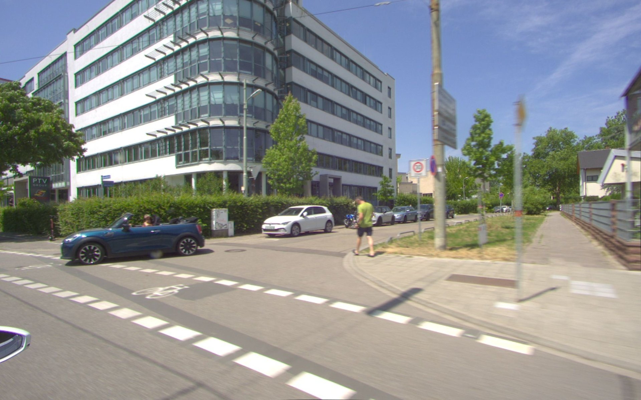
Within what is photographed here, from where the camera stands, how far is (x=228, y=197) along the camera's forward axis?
16.7 m

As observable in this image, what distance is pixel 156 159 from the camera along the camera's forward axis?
27.7 m

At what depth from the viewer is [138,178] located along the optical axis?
96.4 ft

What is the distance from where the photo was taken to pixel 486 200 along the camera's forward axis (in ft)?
56.7

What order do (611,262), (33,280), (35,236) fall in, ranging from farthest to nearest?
(35,236) > (611,262) > (33,280)

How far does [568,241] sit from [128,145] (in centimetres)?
3352

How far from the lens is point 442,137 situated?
8966 millimetres

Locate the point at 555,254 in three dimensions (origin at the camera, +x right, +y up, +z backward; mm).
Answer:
(6481, -1285, -9065)

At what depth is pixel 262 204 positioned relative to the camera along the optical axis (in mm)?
17981

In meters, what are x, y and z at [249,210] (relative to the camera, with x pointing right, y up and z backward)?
(-3.74, -0.23, -17.21)

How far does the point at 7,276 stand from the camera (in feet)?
24.9

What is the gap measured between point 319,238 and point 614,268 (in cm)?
1021

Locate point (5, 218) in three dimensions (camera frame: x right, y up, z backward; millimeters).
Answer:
(-24129, -914, -25072)

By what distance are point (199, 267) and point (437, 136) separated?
6999 mm

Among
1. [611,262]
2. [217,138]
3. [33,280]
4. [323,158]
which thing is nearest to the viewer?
[33,280]

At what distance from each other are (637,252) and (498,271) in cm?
257

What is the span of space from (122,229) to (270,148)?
1491 centimetres

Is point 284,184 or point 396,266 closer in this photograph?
point 396,266

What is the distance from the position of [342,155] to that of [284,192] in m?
18.0

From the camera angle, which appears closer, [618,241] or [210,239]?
[618,241]

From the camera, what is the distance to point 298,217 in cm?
1579

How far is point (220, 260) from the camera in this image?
9.41m

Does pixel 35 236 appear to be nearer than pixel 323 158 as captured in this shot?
Yes
